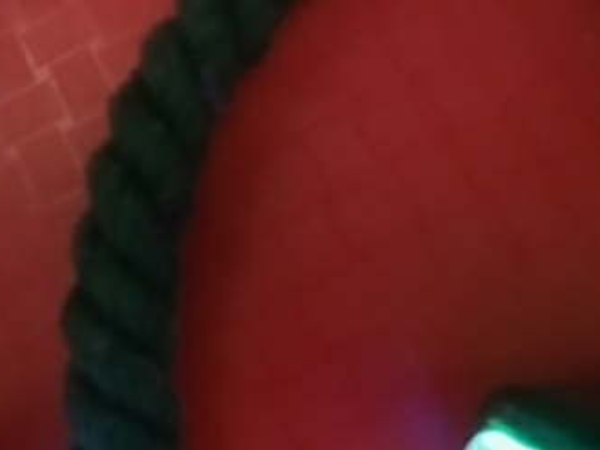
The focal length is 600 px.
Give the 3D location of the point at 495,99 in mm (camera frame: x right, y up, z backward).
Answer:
(19, 12, -60)

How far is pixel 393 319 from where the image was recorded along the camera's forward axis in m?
0.056

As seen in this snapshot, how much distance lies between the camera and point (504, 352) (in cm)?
5.5

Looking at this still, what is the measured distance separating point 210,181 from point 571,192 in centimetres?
3.4

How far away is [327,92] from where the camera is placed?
0.061 metres

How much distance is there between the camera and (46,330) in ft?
0.179

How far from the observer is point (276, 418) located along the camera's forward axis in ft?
0.179

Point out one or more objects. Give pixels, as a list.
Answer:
- rope (128, 354)

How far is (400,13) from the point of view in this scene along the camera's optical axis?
62 millimetres

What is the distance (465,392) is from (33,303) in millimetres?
41

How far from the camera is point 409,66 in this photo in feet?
0.201

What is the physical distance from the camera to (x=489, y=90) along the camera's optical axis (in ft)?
0.199

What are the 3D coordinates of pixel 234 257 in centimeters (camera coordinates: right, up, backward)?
(-0.6, -0.3, -5.8)
